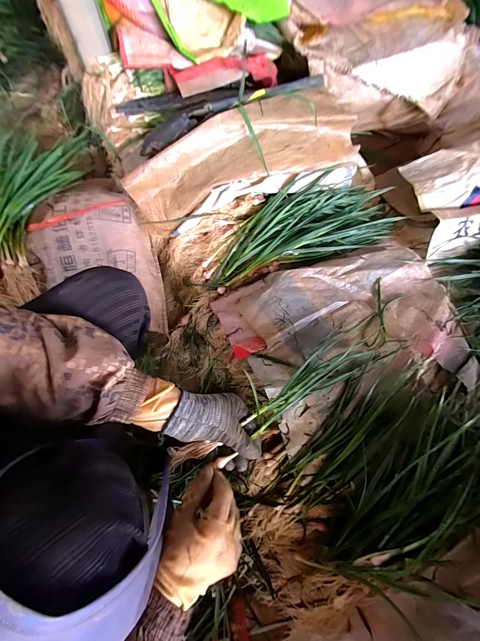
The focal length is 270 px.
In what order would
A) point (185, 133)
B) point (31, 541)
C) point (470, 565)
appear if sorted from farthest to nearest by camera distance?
point (185, 133), point (470, 565), point (31, 541)

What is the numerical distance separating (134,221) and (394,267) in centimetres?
63.8

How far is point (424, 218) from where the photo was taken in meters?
0.830

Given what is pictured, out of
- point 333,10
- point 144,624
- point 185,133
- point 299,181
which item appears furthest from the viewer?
point 333,10

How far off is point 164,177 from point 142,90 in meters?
0.357

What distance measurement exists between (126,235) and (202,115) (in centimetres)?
31.8

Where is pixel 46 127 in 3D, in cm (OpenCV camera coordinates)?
(-69.8, -69.3, 98.1)

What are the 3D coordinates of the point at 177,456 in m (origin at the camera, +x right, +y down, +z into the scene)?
(-0.084, 0.182, 0.365)

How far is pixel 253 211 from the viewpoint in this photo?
683 mm

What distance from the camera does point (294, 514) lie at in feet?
1.484

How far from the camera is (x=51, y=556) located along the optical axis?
14.4 cm

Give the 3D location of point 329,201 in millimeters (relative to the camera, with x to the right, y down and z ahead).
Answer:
(234, -311, 712)

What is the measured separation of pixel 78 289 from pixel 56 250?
379mm

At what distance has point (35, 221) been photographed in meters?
0.632

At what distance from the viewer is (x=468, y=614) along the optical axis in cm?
36.4

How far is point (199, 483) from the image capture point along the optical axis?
1.086 ft

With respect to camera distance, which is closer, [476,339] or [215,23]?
[476,339]

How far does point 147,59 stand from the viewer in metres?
0.703

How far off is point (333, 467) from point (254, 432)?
184mm

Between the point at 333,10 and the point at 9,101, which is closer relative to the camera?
the point at 333,10

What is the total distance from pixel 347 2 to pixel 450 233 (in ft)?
2.609

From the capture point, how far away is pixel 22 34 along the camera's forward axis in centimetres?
116.1

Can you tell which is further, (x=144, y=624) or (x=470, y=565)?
(x=470, y=565)
